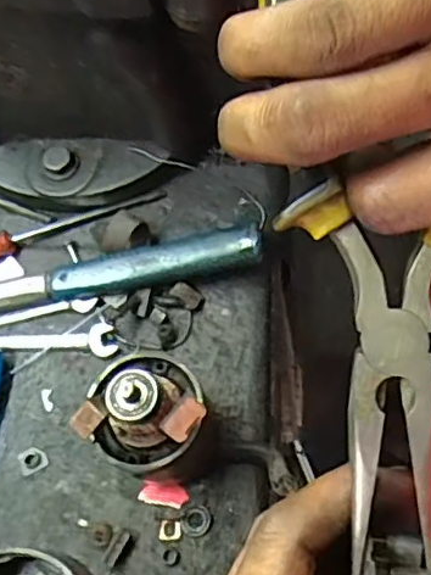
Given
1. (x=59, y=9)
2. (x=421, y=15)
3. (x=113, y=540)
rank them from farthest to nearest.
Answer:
(x=113, y=540)
(x=59, y=9)
(x=421, y=15)

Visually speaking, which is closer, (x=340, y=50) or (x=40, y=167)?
(x=340, y=50)

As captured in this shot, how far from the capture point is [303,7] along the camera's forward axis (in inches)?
6.14

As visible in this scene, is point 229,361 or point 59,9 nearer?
point 59,9

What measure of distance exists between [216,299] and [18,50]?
24.6cm

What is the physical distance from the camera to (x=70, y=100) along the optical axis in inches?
22.54

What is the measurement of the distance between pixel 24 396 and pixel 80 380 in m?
0.045

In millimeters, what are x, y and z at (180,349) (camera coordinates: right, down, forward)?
(-27, 50, 578)

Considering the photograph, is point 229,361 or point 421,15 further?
point 229,361

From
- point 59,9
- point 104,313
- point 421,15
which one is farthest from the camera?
point 104,313

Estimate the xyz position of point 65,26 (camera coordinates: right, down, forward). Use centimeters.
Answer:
(-10.0, -17.7, 46.7)

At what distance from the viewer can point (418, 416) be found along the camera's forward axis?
19.9 cm

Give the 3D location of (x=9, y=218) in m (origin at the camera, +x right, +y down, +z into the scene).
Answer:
(-0.183, -0.063, 0.641)

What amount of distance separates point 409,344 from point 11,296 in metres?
0.446

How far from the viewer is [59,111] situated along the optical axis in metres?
0.591

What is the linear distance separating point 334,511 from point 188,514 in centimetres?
34.4

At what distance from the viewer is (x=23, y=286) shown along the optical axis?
1.934 ft

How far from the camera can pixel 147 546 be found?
533 millimetres

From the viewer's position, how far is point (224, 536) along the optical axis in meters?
0.529

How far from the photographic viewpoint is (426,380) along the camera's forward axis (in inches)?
7.76

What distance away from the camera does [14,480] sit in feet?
1.835

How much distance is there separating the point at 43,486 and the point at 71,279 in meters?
0.161

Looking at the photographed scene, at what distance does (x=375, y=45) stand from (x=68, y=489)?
0.476 metres
